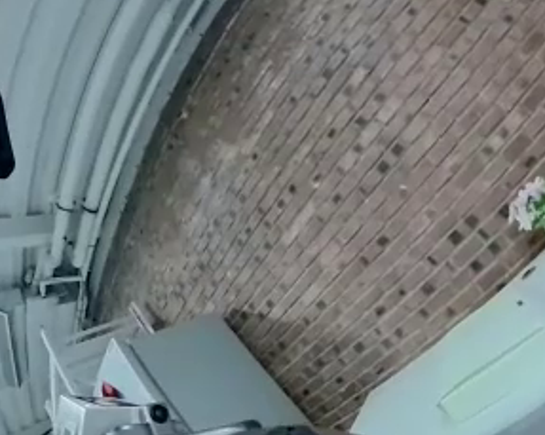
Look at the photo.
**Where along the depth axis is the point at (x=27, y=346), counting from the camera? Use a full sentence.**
From the viewpoint of this photo, the point at (x=27, y=346) is 186.2 centimetres away.

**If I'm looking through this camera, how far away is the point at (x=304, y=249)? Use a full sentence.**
In camera coordinates, the point at (x=304, y=249) has a depth of 115.9 centimetres.

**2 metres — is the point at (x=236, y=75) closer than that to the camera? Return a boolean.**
True

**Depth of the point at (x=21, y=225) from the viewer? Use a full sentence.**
The range from the camera to the point at (x=21, y=225) is 160.2 centimetres.

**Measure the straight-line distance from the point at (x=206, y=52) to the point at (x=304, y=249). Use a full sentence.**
The distance from the point at (x=206, y=52) to the point at (x=304, y=249) is 115.7 centimetres.

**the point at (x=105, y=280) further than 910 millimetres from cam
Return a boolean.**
True

